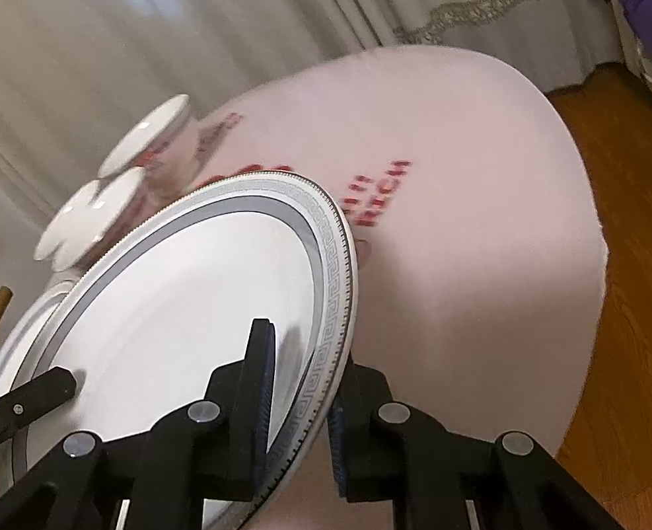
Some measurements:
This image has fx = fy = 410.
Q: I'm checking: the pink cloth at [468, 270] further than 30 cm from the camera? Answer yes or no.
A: No
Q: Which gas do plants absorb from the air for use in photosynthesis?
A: Carbon dioxide
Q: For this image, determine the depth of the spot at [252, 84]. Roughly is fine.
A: 92 cm
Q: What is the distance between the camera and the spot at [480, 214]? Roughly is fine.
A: 16 cm
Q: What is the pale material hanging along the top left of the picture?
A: It appears to be a curtain.
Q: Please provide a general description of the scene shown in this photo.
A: A black gripper holds the rim of a white plate with a grey patterned border above a pink-covered surface with red lettering. Several white cups or bowls with red markings stand to the left. Pale curtains hang in the background, and a wooden floor is visible on the right.
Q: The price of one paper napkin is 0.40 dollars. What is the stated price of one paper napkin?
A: 0.40 dollars
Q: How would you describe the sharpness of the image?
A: The image is somewhat soft, with the red lettering in particular appearing blurred.
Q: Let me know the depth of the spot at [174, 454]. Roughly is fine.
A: 6 cm
